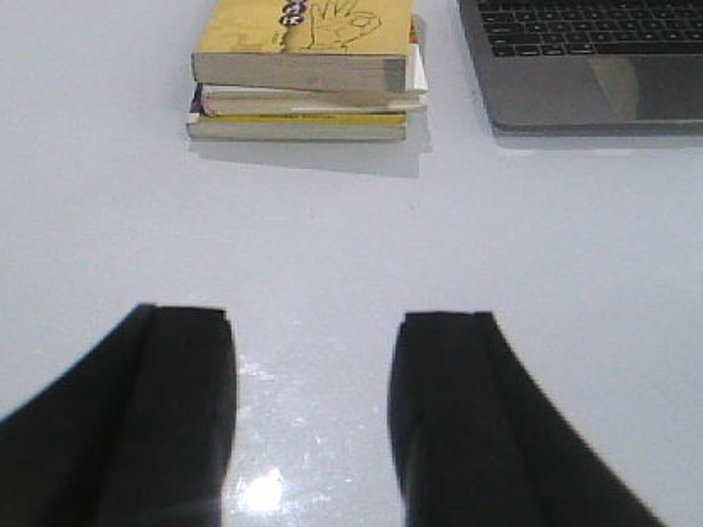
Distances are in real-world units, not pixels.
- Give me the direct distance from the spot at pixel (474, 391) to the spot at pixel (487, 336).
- 1.4 cm
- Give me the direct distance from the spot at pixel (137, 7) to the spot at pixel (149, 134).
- 19.5 cm
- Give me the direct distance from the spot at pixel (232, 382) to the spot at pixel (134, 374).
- 1.4 cm
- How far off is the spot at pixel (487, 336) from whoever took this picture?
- 11.0 cm
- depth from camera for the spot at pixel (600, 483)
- 8.3 cm
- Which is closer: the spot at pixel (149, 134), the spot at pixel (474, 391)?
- the spot at pixel (474, 391)
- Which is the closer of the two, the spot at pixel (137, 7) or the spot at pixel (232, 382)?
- the spot at pixel (232, 382)
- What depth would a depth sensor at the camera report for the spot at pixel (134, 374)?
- 9.7 cm
